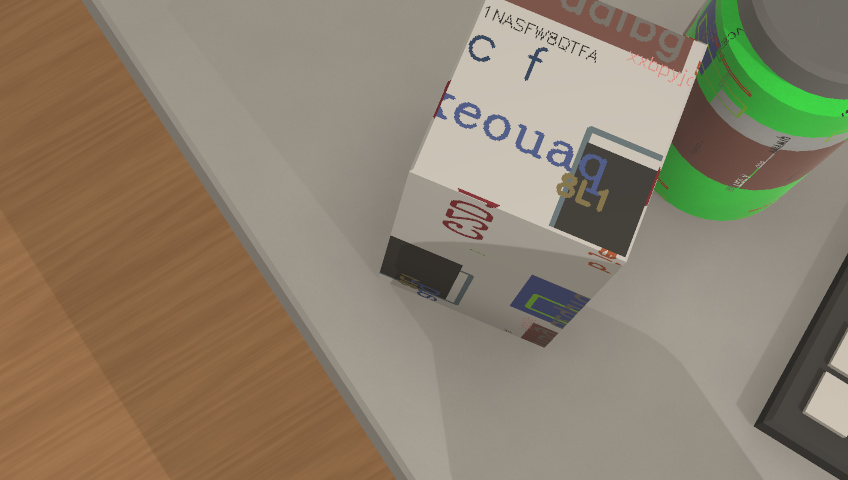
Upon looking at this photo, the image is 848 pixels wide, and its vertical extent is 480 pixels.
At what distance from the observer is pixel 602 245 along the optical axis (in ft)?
1.259

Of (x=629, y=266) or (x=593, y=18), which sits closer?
(x=593, y=18)

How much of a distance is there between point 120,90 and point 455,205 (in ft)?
3.238

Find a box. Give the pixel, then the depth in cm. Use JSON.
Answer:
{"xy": [540, 161], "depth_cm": 38.8}

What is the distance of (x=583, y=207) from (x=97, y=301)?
955 millimetres

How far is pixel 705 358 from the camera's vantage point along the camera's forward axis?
1.663 ft

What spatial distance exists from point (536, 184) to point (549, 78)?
1.19 inches

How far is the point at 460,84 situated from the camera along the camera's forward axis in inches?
15.42

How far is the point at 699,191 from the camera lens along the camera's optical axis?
0.491 m

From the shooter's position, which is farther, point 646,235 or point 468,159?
point 646,235

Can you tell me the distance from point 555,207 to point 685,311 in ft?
0.464

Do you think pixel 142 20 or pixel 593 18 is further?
pixel 142 20

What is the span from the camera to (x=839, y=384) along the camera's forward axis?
0.491 m

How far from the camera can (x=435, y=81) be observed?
20.61 inches

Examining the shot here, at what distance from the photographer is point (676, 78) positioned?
39.8cm

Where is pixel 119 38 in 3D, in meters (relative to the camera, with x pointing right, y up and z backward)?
(-0.108, 0.071, -0.517)

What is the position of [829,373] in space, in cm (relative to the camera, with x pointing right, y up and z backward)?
(13.6, -4.5, -49.2)

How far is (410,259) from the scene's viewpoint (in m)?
0.464
